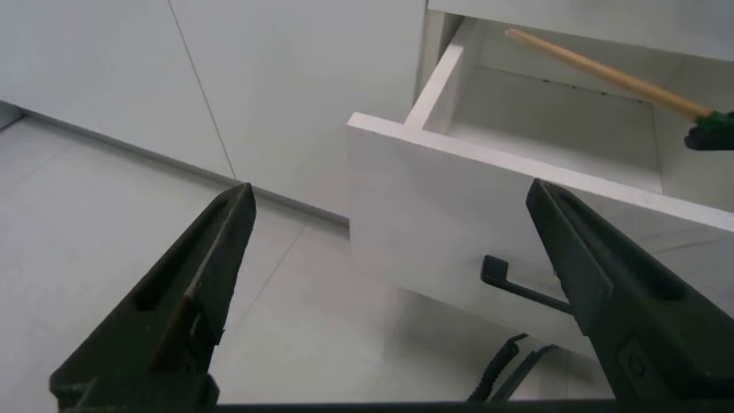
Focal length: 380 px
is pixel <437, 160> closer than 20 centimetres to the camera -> no
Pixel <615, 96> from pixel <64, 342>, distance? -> 100 centimetres
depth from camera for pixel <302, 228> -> 79 centimetres
